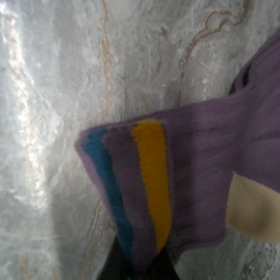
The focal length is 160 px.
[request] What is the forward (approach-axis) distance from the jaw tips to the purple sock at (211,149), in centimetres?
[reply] 2.5 cm
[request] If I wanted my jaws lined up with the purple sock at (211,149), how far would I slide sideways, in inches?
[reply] 2.0 in to the right
